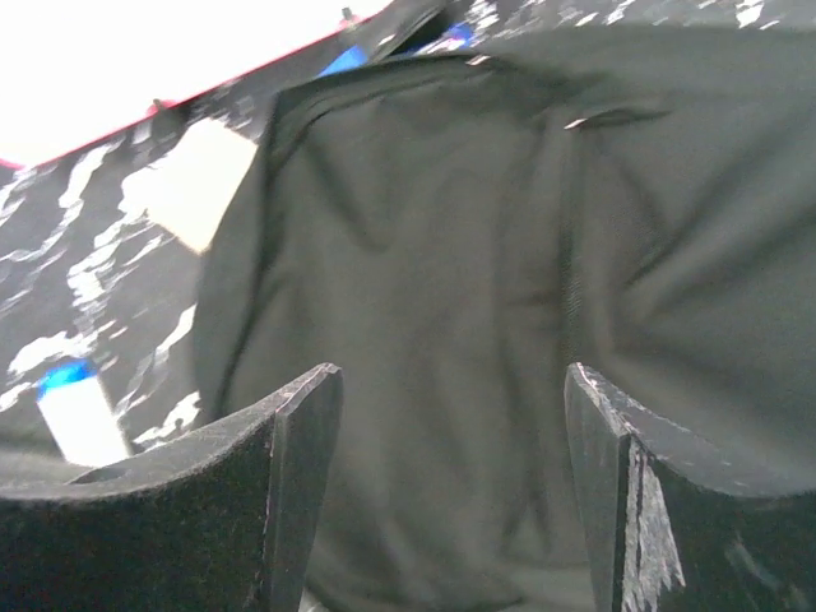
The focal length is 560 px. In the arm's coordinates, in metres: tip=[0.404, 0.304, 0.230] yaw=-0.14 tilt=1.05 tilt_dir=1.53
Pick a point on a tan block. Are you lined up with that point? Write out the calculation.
Tan block: pixel (194, 185)
Where the gripper would land, going straight down: (508, 392)
Gap right in the picture ~ -0.230 m
Gap up in the picture ~ 0.152 m
Picture right, in the arm's axes = (cos(yaw), sin(yaw)) = (cos(-0.14), sin(-0.14)) = (0.990, -0.140)
Picture up, in the arm's axes = (-sin(yaw), cos(yaw)) = (0.140, 0.990)
Move = gap right * picture right + gap up * picture up = -0.230 * (0.990, -0.140) + 0.152 * (0.140, 0.990) = (-0.206, 0.183) m
New position = tip + move = (0.404, 0.304) + (-0.206, 0.183) = (0.198, 0.487) m
Length of the move = sqrt((-0.206)**2 + 0.183**2) = 0.276 m
Lined up (within 0.02 m)? 0.276 >= 0.02, so no
